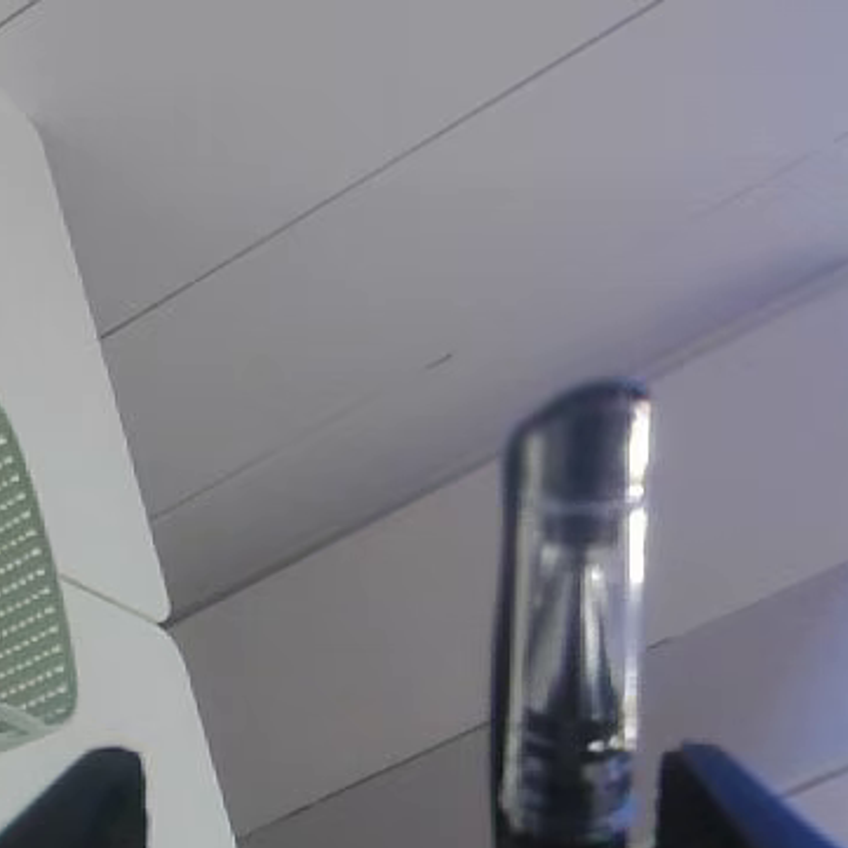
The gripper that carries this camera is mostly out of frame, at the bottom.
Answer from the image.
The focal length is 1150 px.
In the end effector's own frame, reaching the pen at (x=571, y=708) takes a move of 0.012 m right, 0.028 m up and 0.023 m back.
